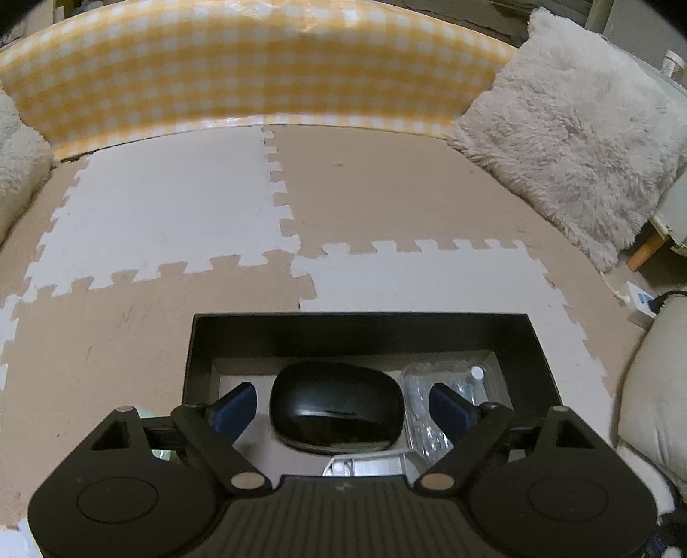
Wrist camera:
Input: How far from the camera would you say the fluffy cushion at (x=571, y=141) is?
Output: ~32.4 cm
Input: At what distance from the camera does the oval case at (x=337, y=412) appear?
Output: ~16.8 cm
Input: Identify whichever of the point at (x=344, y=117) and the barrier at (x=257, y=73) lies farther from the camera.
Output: The point at (x=344, y=117)
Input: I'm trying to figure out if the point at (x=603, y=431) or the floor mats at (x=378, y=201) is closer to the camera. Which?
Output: The point at (x=603, y=431)
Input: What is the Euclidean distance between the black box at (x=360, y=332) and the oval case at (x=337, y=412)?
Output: ~4.5 cm
